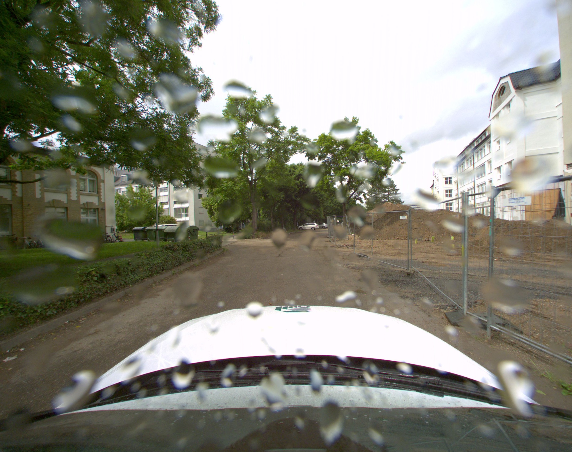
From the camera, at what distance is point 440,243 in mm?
13427

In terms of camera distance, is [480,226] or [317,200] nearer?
[480,226]

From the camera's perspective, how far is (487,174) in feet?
143

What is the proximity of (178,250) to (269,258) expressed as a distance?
3691 mm

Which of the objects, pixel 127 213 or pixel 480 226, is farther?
pixel 127 213

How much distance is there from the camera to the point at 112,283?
173 inches

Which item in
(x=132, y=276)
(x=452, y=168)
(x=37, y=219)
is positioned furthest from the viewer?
(x=452, y=168)

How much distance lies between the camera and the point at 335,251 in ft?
38.0

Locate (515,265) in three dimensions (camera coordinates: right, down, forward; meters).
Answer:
(7.56, 1.35, 7.17)

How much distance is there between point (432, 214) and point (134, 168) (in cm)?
1931

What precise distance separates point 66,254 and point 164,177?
7948 mm

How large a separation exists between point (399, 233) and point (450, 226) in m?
3.31

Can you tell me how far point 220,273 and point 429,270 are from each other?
21.3 feet

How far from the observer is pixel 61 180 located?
21976 mm

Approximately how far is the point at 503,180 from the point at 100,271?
43267mm

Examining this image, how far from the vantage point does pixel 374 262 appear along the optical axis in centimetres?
833

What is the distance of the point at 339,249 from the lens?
1235 cm

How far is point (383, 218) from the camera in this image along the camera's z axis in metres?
21.0

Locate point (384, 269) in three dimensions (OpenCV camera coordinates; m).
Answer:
(3.17, 1.48, 7.20)

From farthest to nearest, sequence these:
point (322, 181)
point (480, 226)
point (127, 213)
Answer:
point (127, 213) > point (322, 181) > point (480, 226)

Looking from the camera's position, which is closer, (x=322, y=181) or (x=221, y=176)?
(x=221, y=176)

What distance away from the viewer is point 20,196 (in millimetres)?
15883

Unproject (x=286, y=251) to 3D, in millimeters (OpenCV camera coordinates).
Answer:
(-197, 1443, 11811)
